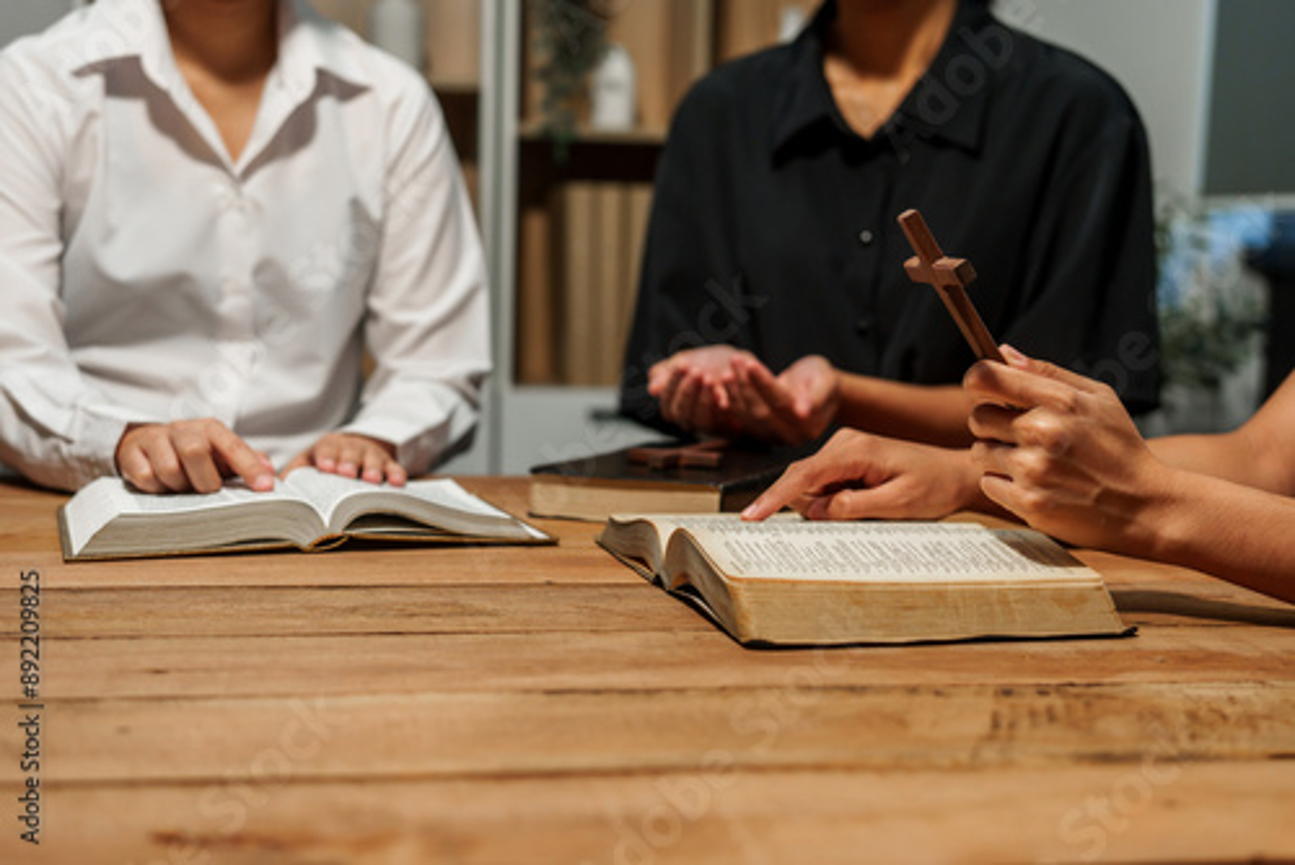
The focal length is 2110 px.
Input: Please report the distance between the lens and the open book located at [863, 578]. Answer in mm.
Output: ~1046 mm.
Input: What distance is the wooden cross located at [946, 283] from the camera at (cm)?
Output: ~102.4 cm.
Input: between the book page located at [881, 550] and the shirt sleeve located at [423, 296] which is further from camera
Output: The shirt sleeve.
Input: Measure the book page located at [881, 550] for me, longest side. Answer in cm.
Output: ~21.8 cm.
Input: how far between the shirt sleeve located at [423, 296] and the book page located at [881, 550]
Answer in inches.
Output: ~28.9 in.
